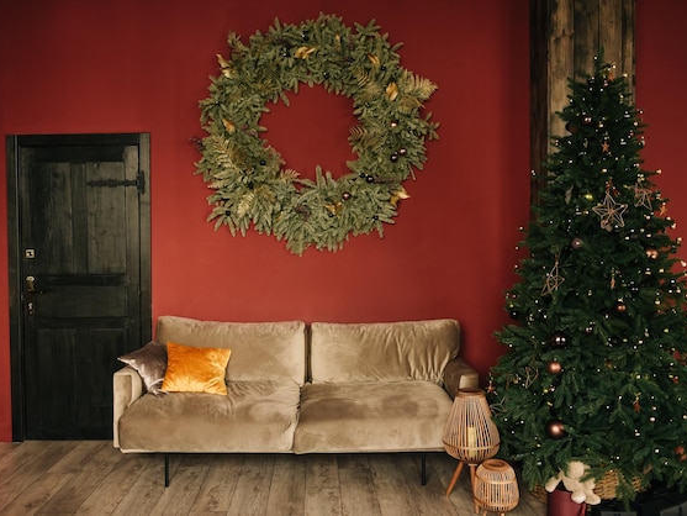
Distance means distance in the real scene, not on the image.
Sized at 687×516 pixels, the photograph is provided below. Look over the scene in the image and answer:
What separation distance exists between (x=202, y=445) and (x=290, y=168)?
1930 mm

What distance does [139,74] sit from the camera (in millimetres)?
4412

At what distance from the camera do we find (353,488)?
3495 mm

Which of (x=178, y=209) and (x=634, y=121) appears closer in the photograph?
(x=634, y=121)

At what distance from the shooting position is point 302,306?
176 inches

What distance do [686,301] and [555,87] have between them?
1.47 metres

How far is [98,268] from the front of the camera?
4.41 m

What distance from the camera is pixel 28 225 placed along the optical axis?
442 centimetres

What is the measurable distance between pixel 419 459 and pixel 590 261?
166 cm

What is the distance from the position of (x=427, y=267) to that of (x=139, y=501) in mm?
2340

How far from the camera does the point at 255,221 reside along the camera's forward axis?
4359 mm

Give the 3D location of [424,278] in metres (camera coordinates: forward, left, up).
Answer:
(4.45, -0.57, -0.14)

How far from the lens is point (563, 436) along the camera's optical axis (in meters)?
3.05

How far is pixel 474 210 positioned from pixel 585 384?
169 cm

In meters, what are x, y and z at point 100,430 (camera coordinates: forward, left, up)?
(4.39, 1.69, -1.20)

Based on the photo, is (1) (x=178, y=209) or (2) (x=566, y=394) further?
(1) (x=178, y=209)

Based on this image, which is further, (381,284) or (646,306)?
(381,284)

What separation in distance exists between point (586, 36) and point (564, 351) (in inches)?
76.1

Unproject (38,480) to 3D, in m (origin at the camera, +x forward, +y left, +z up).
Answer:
(3.65, 1.76, -1.29)

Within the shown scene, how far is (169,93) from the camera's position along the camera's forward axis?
441cm

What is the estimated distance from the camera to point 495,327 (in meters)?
4.46
